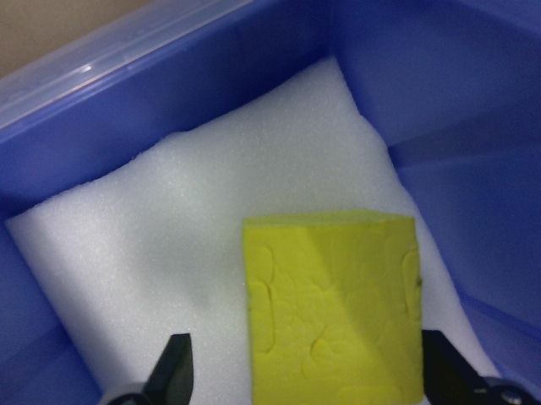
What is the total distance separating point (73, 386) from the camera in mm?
170

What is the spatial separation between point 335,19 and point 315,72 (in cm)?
2.6

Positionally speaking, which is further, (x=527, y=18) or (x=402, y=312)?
(x=402, y=312)

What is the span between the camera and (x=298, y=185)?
0.189 meters

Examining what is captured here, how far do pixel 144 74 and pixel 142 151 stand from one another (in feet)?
0.158

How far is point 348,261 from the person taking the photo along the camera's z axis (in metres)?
0.127

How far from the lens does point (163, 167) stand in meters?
0.185

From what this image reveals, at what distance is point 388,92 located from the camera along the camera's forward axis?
0.529 feet

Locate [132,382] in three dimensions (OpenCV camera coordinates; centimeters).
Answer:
(-6.7, 8.5, 18.4)

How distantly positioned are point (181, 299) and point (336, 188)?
0.300 ft

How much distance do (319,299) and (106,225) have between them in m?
0.111

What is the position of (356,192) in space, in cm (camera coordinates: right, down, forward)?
(4.0, -0.5, 19.1)

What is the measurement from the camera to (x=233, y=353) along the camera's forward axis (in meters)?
0.187

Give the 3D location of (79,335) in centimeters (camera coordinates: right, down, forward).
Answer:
(-9.0, 6.2, 18.2)

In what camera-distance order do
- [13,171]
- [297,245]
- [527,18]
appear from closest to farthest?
[527,18]
[297,245]
[13,171]

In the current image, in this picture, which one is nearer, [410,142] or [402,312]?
[402,312]

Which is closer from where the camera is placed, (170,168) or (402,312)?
(402,312)

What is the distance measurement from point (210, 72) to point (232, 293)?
3.97 inches

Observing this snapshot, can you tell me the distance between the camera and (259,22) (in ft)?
0.499

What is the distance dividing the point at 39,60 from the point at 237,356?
0.181 meters

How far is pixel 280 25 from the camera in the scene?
15.9 cm

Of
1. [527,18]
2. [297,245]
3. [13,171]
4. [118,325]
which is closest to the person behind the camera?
[527,18]

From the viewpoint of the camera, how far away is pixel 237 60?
164 mm
